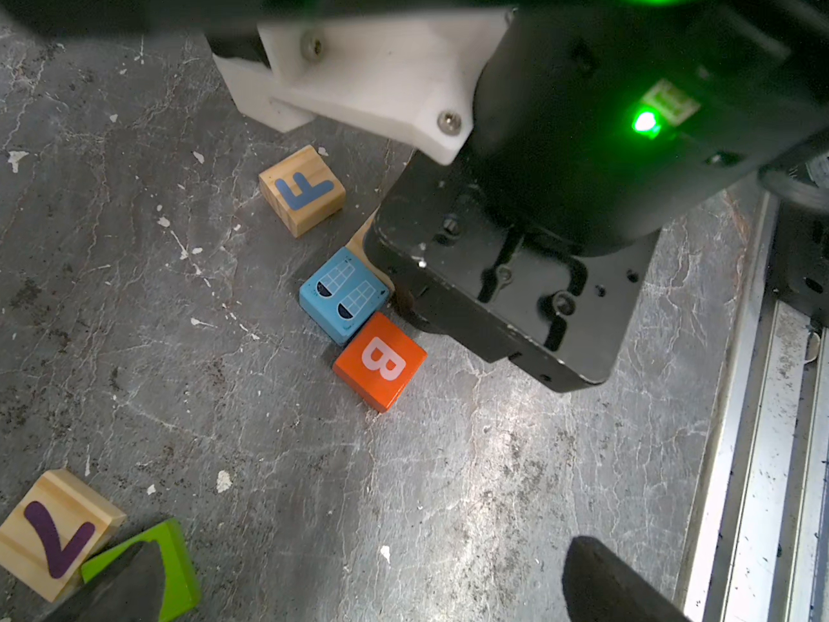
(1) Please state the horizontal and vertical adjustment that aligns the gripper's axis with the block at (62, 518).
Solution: 4.2 inches left; 1.4 inches down
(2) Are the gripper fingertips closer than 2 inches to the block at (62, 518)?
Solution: No
